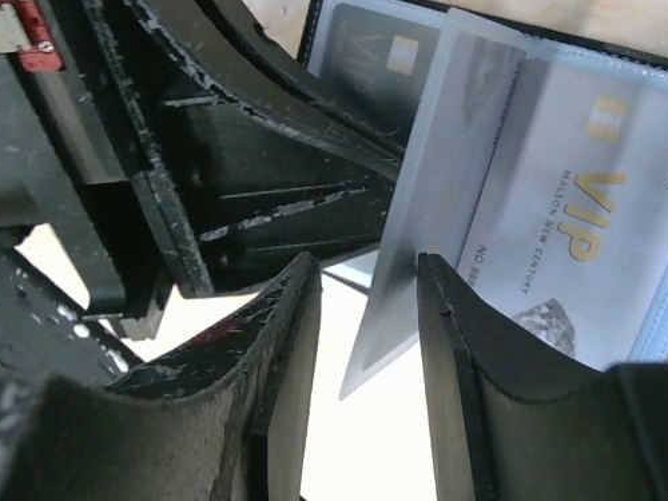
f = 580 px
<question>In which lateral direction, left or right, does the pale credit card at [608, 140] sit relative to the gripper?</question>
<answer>Going by the photo, right.</answer>
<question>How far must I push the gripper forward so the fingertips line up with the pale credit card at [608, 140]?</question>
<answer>About 3.3 cm.</answer>
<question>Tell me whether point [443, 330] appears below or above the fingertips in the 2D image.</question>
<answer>Point [443, 330] appears below the fingertips in the 2D image.</answer>
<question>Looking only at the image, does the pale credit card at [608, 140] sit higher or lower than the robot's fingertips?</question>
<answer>The pale credit card at [608, 140] is higher in the image.</answer>
